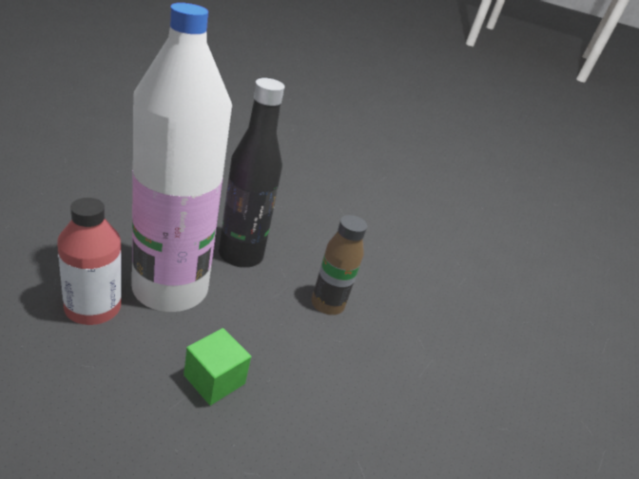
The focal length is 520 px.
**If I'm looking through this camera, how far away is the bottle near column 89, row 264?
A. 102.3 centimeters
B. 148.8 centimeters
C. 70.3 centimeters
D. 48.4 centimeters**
D. 48.4 centimeters

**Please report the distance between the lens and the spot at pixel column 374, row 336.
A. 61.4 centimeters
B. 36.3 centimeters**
A. 61.4 centimeters

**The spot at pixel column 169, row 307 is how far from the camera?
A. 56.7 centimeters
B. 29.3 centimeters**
A. 56.7 centimeters

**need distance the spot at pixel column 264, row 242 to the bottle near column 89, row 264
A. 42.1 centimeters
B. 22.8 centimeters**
B. 22.8 centimeters

